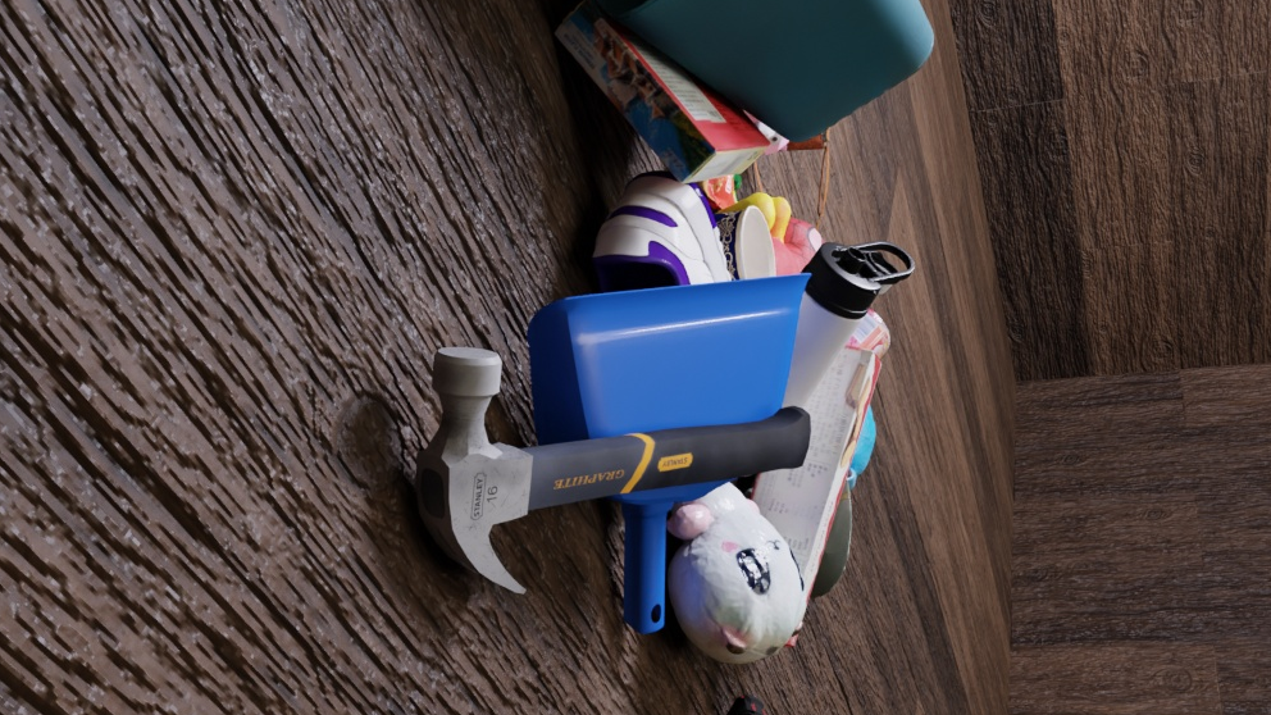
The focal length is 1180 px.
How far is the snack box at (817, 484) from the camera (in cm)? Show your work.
Edge pixels: (878, 352), (803, 580)
Real span: about 21.6 cm
Apparent span = sqrt((878 - 803)^2 + (580 - 352)^2) = 240 px
Distance = focal length * real span / apparent span = 1180 * 21.6 / 240 = 106.2 cm
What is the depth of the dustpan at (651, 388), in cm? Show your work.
Edge pixels: (648, 288), (648, 634)
Real span: about 24.2 cm
Apparent span = 634 - 288 = 346 px
Distance = focal length * real span / apparent span = 1180 * 24.2 / 346 = 82.5 cm
